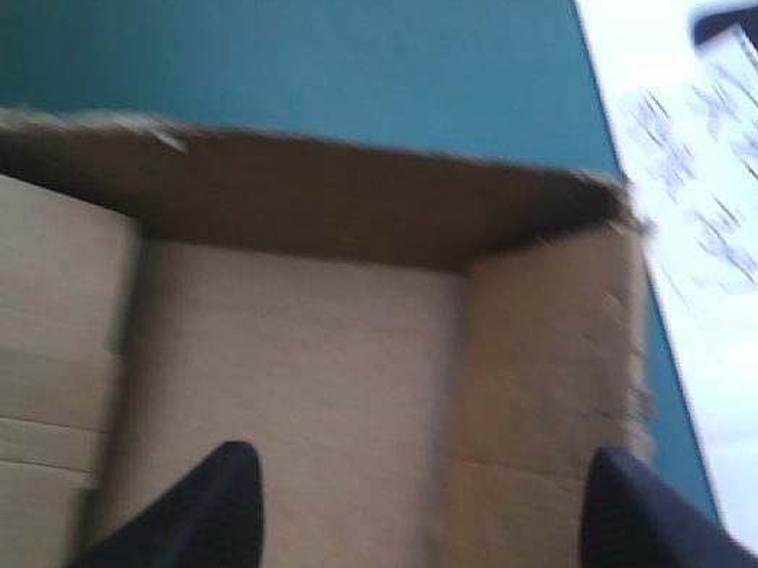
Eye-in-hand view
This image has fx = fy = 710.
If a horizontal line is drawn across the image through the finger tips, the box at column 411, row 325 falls above it.
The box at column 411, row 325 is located 7 inches from the end effector's fingertips.
